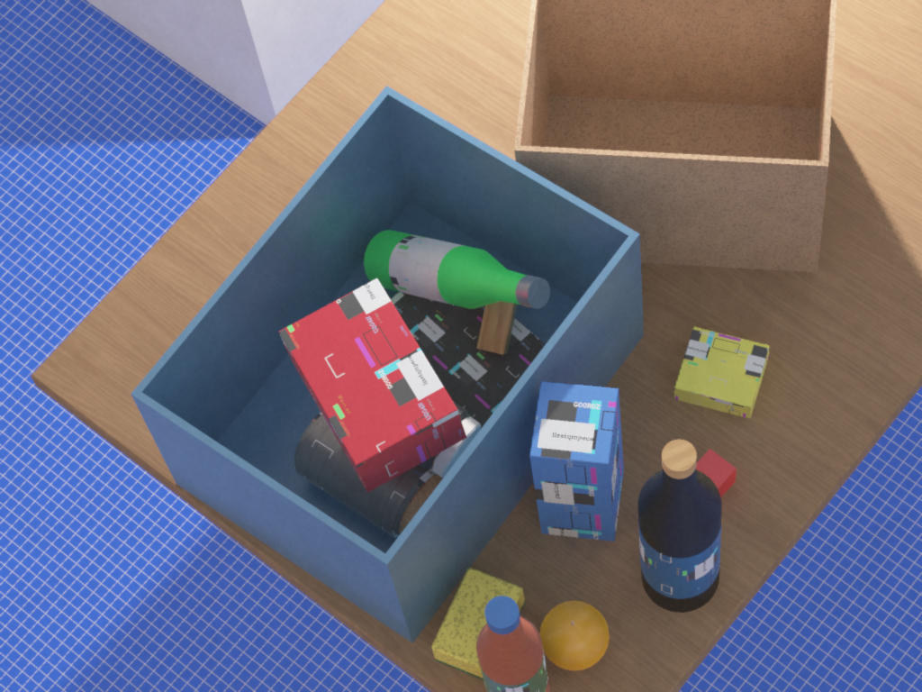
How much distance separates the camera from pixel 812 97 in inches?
99.93

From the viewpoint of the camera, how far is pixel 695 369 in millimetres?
2409

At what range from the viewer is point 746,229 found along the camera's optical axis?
240.8 cm

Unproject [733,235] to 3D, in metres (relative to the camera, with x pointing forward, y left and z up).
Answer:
(2.423, -0.275, 0.111)

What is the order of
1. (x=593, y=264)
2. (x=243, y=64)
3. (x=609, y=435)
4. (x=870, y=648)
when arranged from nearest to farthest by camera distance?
(x=609, y=435), (x=593, y=264), (x=870, y=648), (x=243, y=64)

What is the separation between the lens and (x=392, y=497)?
7.617 ft

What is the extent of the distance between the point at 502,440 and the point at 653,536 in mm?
173

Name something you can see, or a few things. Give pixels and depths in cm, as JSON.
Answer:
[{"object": "bottle", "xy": [448, 272], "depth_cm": 237.1}]

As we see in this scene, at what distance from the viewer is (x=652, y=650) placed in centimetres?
231.6

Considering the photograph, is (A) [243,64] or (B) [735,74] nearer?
(B) [735,74]

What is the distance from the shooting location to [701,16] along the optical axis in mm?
2422

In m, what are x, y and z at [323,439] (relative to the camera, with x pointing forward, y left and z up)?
(2.350, 0.134, -0.091)

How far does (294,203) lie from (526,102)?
0.814 feet

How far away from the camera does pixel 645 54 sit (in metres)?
2.50

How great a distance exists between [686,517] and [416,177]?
0.54m

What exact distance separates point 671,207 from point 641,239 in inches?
3.01

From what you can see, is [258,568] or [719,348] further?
[258,568]

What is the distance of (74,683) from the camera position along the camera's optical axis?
10.428 ft
